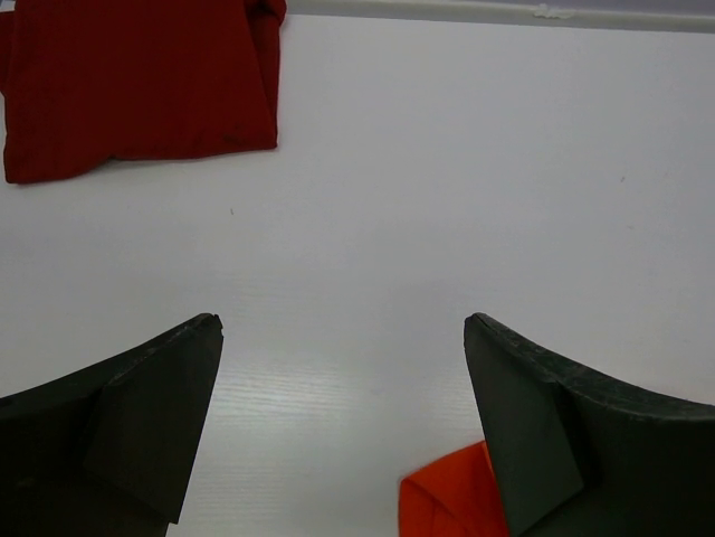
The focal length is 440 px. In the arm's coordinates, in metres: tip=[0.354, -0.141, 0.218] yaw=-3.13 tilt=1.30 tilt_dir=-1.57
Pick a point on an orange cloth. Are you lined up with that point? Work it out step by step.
Orange cloth: at (450, 498)
Going straight down, the gripper lands at: (343, 400)
Gap right in the picture ≈ 0.076 m
Gap up in the picture ≈ -0.068 m
Picture right, in the arm's axes = (cos(yaw), sin(yaw)) = (cos(-3.13), sin(-3.13)) = (-1.000, -0.012)
Picture up, in the arm's axes = (-sin(yaw), cos(yaw)) = (0.012, -1.000)
Move = gap right * picture right + gap up * picture up = 0.076 * (-1.000, -0.012) + (-0.068) * (0.012, -1.000) = (-0.077, 0.067) m
New position = tip + move = (0.354, -0.141) + (-0.077, 0.067) = (0.277, -0.074) m
Distance to move = sqrt((-0.077)^2 + 0.067^2) = 0.102 m
Lined up (within 0.02 m)? 0.102 >= 0.02, so no
